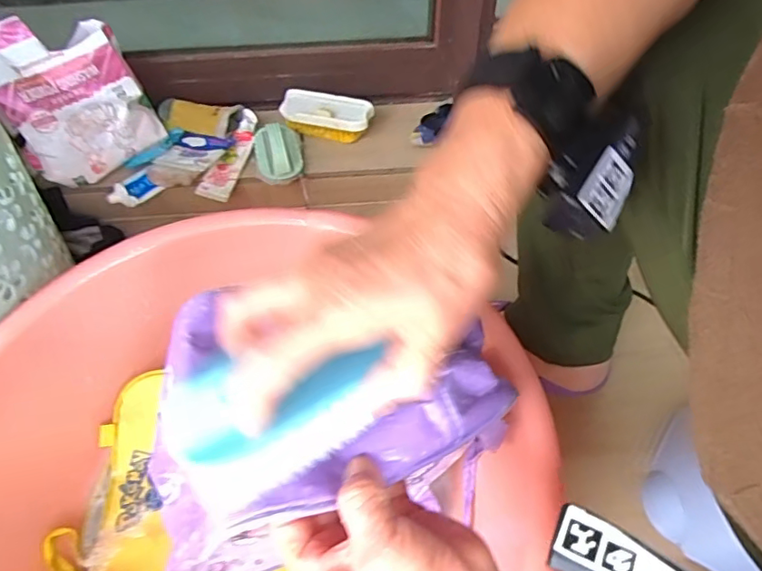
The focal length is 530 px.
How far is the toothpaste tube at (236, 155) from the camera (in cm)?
74.1
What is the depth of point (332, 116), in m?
0.746
